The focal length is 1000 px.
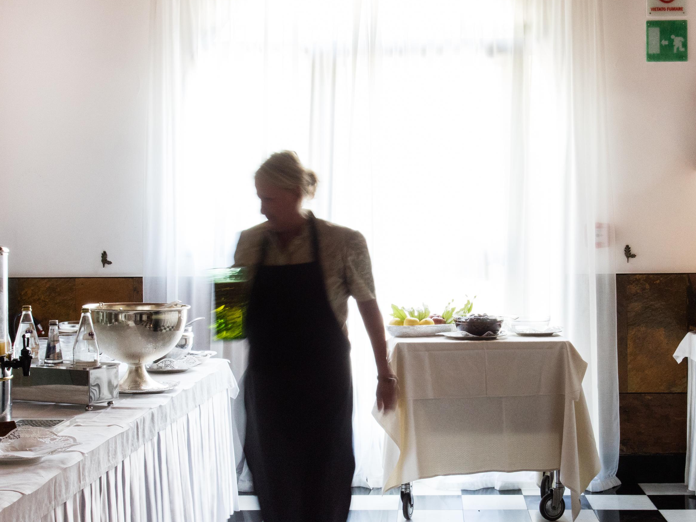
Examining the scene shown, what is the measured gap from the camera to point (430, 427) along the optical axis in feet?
15.1

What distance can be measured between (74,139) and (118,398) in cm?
260

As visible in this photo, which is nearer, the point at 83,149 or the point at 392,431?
the point at 392,431

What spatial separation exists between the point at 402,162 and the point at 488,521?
1990 millimetres

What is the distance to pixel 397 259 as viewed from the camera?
553 centimetres

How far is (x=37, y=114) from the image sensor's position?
5744 mm

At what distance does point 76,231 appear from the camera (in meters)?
5.72

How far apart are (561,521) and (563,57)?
246cm

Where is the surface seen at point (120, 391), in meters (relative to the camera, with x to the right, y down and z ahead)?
(-0.80, 0.46, 3.57)

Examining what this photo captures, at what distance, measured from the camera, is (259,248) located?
10.5 ft

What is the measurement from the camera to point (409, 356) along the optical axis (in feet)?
15.1

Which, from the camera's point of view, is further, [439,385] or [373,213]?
[373,213]

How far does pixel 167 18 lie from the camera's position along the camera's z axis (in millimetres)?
5583

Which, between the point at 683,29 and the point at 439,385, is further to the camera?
the point at 683,29

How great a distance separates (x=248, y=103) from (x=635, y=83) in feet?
6.95

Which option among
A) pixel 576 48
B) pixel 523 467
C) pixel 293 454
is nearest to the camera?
pixel 293 454

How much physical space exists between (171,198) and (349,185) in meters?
0.97

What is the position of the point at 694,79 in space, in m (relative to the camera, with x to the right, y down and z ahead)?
(1.90, -0.99, 5.46)

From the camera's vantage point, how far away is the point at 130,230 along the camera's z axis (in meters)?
5.70

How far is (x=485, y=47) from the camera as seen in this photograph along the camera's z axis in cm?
550

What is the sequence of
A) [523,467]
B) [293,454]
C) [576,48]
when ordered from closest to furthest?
[293,454]
[523,467]
[576,48]

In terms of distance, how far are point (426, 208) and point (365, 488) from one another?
61.8 inches

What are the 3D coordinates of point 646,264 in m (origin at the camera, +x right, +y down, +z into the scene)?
(1.66, 0.02, 5.49)
